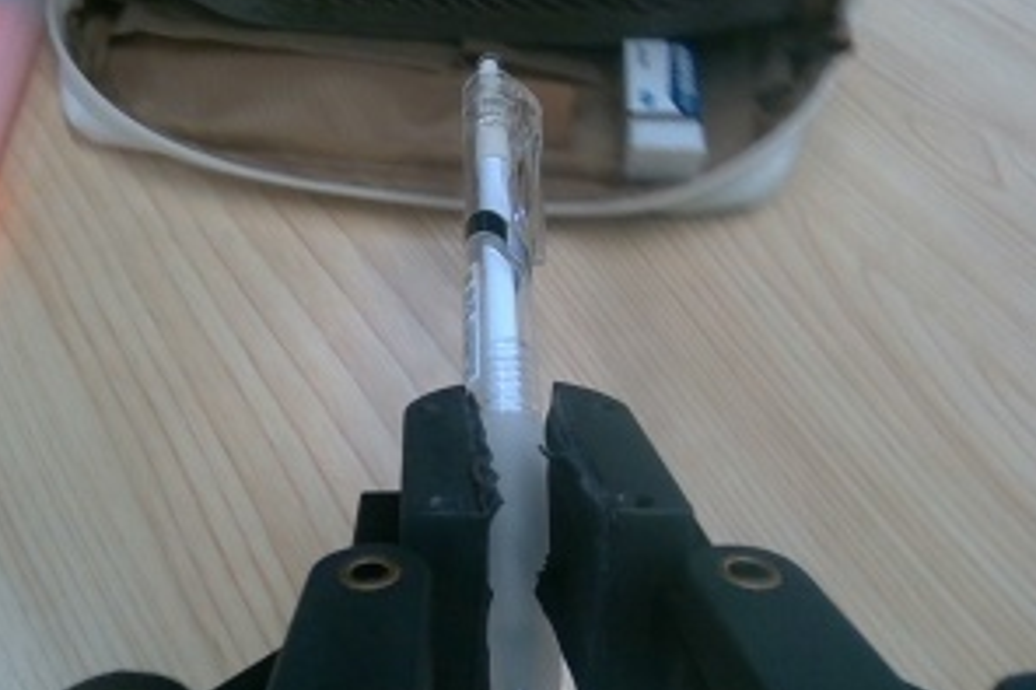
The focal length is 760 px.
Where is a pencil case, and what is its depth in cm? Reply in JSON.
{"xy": [292, 106], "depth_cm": 21.4}
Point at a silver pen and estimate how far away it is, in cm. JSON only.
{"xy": [502, 117], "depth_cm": 12.6}
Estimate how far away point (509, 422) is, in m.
0.092
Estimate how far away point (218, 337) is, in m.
0.185
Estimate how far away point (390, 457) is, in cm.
16.9
